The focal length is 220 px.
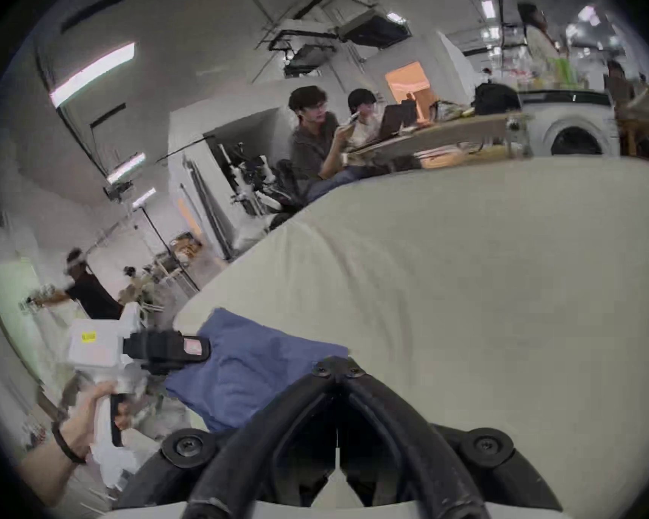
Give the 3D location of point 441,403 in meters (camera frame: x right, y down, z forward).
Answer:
(0.105, 0.131, 0.147)

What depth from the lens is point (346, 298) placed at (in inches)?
13.50

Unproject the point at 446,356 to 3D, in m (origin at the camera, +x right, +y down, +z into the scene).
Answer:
(0.124, 0.100, 0.183)

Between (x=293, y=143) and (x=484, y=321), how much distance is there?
4.914ft

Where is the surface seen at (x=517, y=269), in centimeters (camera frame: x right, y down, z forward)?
(25.9, 1.2, 21.1)

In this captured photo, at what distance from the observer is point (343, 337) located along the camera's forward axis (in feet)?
0.910

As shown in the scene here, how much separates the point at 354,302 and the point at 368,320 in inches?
1.97

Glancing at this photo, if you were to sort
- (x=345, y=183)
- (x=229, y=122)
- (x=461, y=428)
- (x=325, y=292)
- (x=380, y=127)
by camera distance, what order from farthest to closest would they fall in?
(x=229, y=122)
(x=345, y=183)
(x=380, y=127)
(x=325, y=292)
(x=461, y=428)

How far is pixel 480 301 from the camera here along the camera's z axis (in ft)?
0.694

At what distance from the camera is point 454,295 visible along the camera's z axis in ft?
0.791

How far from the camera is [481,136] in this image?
78.2 centimetres

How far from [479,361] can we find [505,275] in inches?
5.27

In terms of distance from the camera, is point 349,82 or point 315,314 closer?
point 315,314

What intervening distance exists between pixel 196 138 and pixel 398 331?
4.656 metres

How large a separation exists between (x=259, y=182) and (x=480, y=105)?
282.9cm

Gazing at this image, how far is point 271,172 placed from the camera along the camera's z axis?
3094mm

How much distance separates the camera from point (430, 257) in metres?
0.327

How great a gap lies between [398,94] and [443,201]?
623.5cm

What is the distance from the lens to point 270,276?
1.838 feet

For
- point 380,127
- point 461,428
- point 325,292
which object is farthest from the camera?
point 380,127

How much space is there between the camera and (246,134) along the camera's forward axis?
15.039 feet

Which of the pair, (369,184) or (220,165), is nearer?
(369,184)

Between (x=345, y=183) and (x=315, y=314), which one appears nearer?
(x=315, y=314)
